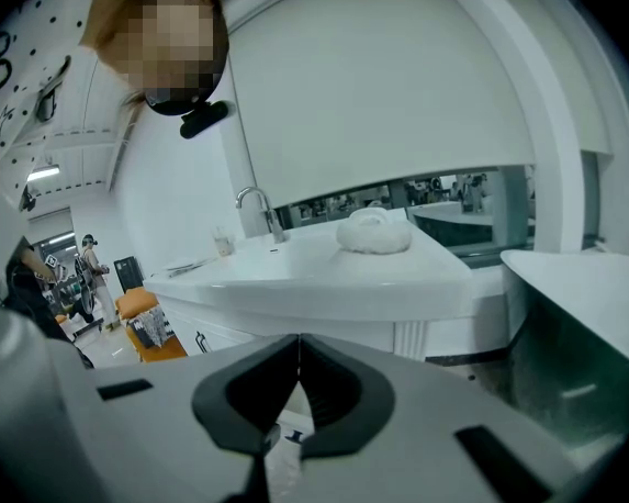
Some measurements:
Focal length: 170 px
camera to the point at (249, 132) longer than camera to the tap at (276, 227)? yes
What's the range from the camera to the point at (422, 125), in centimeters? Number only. 56.0
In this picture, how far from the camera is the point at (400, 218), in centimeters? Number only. 53.7
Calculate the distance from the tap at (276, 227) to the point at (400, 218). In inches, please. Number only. 18.2
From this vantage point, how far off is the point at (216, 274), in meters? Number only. 0.478
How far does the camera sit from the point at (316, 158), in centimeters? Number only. 76.8
